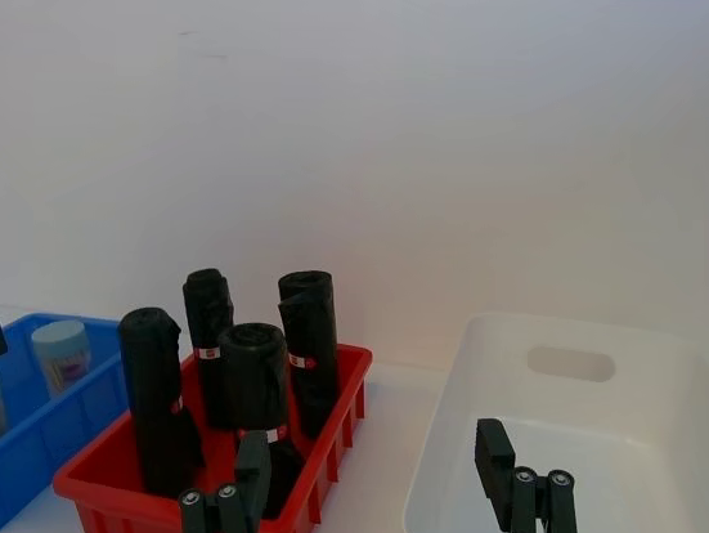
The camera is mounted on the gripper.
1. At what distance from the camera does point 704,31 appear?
42 cm
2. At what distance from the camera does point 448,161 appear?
52 cm
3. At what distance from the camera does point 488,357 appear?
48 cm
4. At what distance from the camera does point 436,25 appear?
48 cm
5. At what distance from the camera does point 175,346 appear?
38 cm
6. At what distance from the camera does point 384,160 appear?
54 cm
